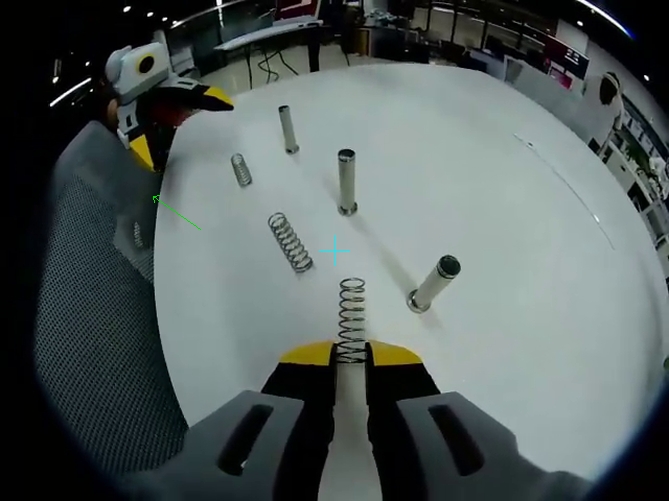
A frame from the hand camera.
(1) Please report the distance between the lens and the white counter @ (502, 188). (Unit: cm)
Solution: From the look of it, the white counter @ (502, 188) is 20.1 cm from the camera.
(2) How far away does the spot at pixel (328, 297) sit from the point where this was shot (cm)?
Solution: From the look of it, the spot at pixel (328, 297) is 14.8 cm from the camera.
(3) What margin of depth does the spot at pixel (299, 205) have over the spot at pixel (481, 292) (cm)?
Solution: The range offset of the spot at pixel (299, 205) beyond the spot at pixel (481, 292) is 5.2 cm.
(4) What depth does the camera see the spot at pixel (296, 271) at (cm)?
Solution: Along the camera's viewing axis, the spot at pixel (296, 271) is 16.0 cm out.
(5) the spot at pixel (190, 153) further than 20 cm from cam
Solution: Yes.
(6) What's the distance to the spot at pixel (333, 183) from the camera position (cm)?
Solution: Along the camera's viewing axis, the spot at pixel (333, 183) is 20.6 cm out.
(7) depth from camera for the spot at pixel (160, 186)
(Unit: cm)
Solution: The distance from the camera to the spot at pixel (160, 186) comes out to 25.0 cm.
